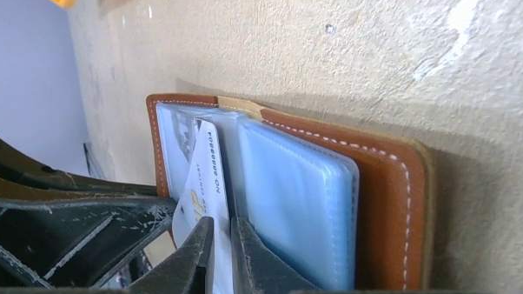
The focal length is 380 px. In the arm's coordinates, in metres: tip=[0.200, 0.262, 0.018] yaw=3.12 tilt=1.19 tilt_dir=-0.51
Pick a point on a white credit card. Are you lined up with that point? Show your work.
White credit card: at (201, 202)
Where the gripper would land if lowered straight down: (247, 217)
Gap right in the image: about -0.014 m
Gap up in the image: about 0.004 m
Image right, in the arm's axes = (cos(yaw), sin(yaw)) = (cos(3.12), sin(3.12)) = (-1.000, 0.022)
Image up, in the arm's axes = (-sin(yaw), cos(yaw)) = (-0.022, -1.000)
Move = gap right * image right + gap up * image up = -0.014 * (-1.000, 0.022) + 0.004 * (-0.022, -1.000) = (0.014, -0.004) m
New position = tip + move = (0.200, 0.262) + (0.014, -0.004) = (0.214, 0.258) m
Distance to move = sqrt(0.014^2 + (-0.004)^2) = 0.015 m
Lined up (within 0.02 m)? 0.015 < 0.02, so yes
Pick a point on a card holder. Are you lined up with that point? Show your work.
Card holder: at (393, 161)
Where the gripper would land if lowered straight down: (247, 217)
Gap right in the image: about 0.069 m
Gap up in the image: about 0.050 m
Image right, in the arm's axes = (cos(yaw), sin(yaw)) = (cos(3.12), sin(3.12)) = (-1.000, 0.022)
Image up, in the arm's axes = (-sin(yaw), cos(yaw)) = (-0.022, -1.000)
Move = gap right * image right + gap up * image up = 0.069 * (-1.000, 0.022) + 0.050 * (-0.022, -1.000) = (-0.070, -0.048) m
New position = tip + move = (0.200, 0.262) + (-0.070, -0.048) = (0.130, 0.214) m
Distance to move = sqrt((-0.070)^2 + (-0.048)^2) = 0.085 m
Lined up (within 0.02 m)? 0.085 >= 0.02, so no
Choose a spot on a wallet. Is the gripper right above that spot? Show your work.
Wallet: at (353, 174)
Where the gripper would land if lowered straight down: (247, 217)
Gap right in the image: about 0.061 m
Gap up in the image: about 0.045 m
Image right, in the arm's axes = (cos(yaw), sin(yaw)) = (cos(3.12), sin(3.12)) = (-1.000, 0.022)
Image up, in the arm's axes = (-sin(yaw), cos(yaw)) = (-0.022, -1.000)
Move = gap right * image right + gap up * image up = 0.061 * (-1.000, 0.022) + 0.045 * (-0.022, -1.000) = (-0.062, -0.044) m
New position = tip + move = (0.200, 0.262) + (-0.062, -0.044) = (0.138, 0.218) m
Distance to move = sqrt((-0.062)^2 + (-0.044)^2) = 0.076 m
Lined up (within 0.02 m)? 0.076 >= 0.02, so no
